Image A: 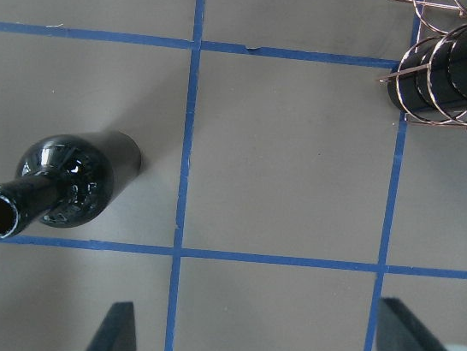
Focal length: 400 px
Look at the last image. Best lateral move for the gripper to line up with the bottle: left.
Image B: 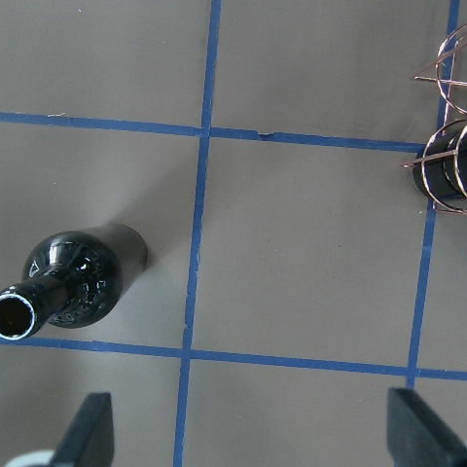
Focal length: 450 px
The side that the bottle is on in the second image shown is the left.
